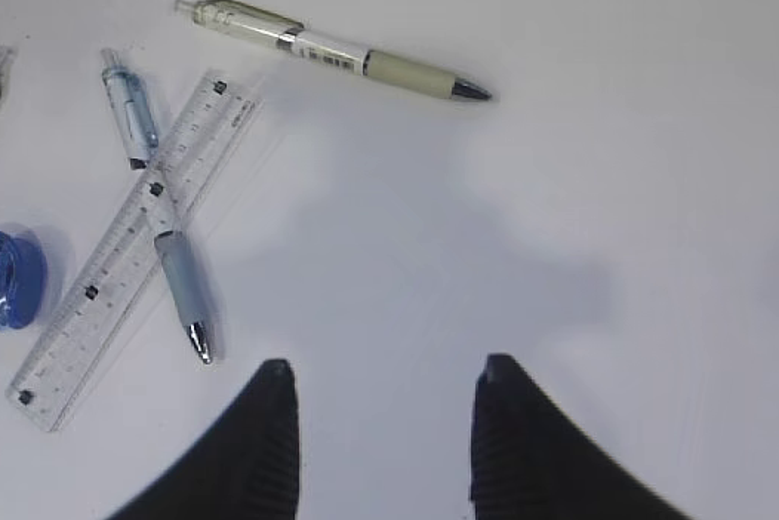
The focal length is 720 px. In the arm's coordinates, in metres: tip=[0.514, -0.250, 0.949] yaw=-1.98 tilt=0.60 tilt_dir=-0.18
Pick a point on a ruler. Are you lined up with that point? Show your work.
Ruler: at (52, 378)
Spot straight below the gripper: (436, 356)
Gap right in the image ≈ -0.157 m
Gap up in the image ≈ -0.008 m
Image right, in the arm's axes = (cos(yaw), sin(yaw)) = (cos(-1.98), sin(-1.98)) = (-0.398, -0.917)
Image up, in the arm's axes = (-sin(yaw), cos(yaw)) = (0.917, -0.398)
Move = gap right × image right + gap up × image up = -0.157 × (-0.398, -0.917) + (-0.008) × (0.917, -0.398) = (0.055, 0.147) m
New position = tip + move = (0.514, -0.250) + (0.055, 0.147) = (0.569, -0.103) m
Length of the move = √(0.055² + 0.147²) = 0.157 m
Lined up (within 0.02 m)? 0.157 ≥ 0.02, so no
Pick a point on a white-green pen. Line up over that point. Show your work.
White-green pen: at (246, 22)
Spot straight below the gripper: (436, 356)
Gap right in the image ≈ -0.081 m
Gap up in the image ≈ 0.144 m
Image right, in the arm's axes = (cos(yaw), sin(yaw)) = (cos(-1.98), sin(-1.98)) = (-0.398, -0.917)
Image up, in the arm's axes = (-sin(yaw), cos(yaw)) = (0.917, -0.398)
Move = gap right × image right + gap up × image up = -0.081 × (-0.398, -0.917) + 0.144 × (0.917, -0.398) = (0.164, 0.017) m
New position = tip + move = (0.514, -0.250) + (0.164, 0.017) = (0.678, -0.233) m
Length of the move = √(0.164² + 0.017²) = 0.165 m
Lined up before the move (within 0.02 m)? 0.165 ≥ 0.02, so no
